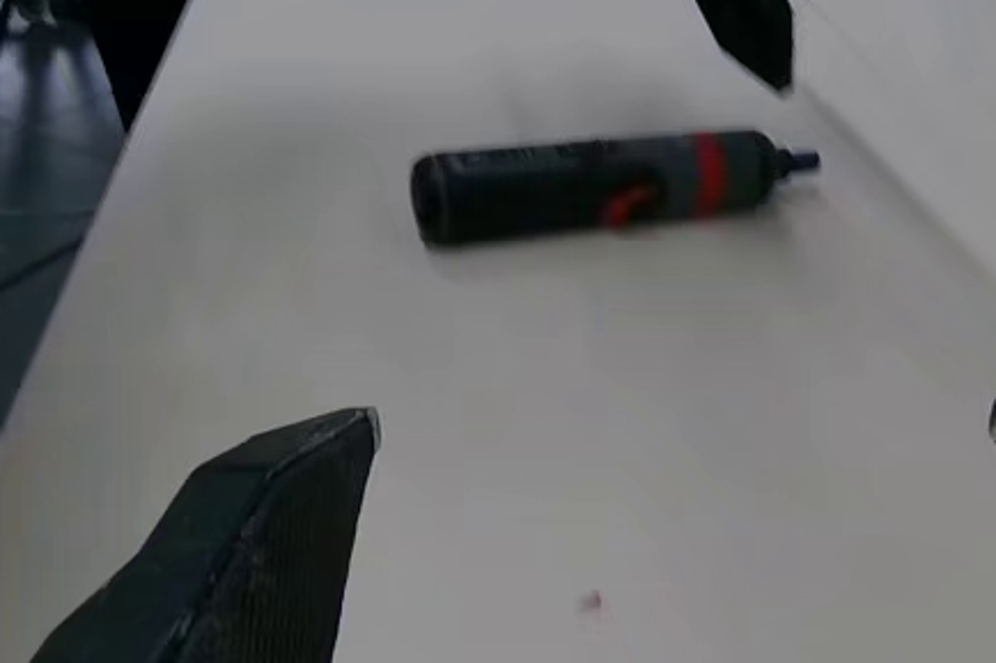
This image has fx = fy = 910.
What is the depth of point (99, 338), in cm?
30.2
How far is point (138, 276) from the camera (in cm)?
32.8
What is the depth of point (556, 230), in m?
0.360
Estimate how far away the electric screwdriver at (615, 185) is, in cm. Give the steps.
Real size ≈ 3.4 cm
Edges: (611, 140), (620, 226)
Size in the image = √((620 - 611)² + (226 - 140)²) = 86 px
Depth = focal length × real size / size in the image = 910 × 3.4 / 86 = 36.0 cm
